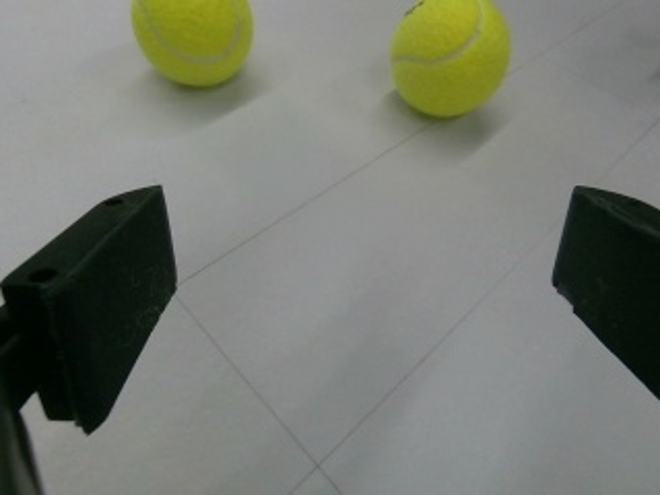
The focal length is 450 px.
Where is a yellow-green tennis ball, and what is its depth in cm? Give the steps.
Location: (194, 34)
Edges: (139, 43), (250, 43)
Size in the image = 250 - 139 = 111 px
Physical size: about 5.9 cm
Depth = focal length * physical size / size in the image = 450 * 5.9 / 111 = 23.9 cm
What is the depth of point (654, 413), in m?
0.174
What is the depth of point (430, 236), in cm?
21.7
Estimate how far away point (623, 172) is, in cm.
25.9
